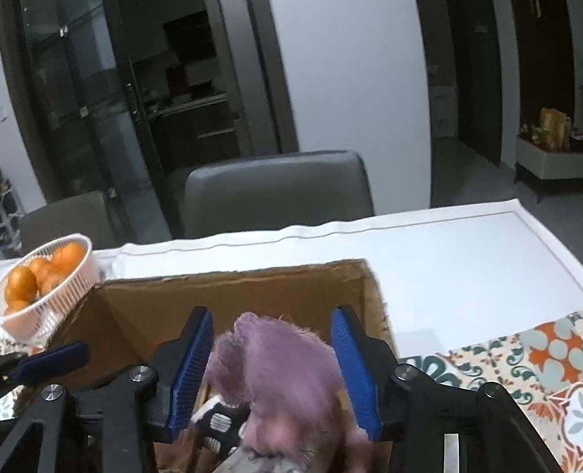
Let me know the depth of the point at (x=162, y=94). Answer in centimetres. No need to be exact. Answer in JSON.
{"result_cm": 316}
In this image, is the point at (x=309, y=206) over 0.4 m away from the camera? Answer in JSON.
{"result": true}
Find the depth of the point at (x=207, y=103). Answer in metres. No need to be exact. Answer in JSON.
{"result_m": 2.96}
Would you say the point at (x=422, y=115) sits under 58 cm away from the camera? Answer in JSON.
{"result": false}
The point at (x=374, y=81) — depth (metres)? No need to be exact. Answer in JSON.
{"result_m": 1.12}
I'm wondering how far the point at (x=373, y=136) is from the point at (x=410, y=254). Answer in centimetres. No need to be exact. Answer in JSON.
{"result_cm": 94}
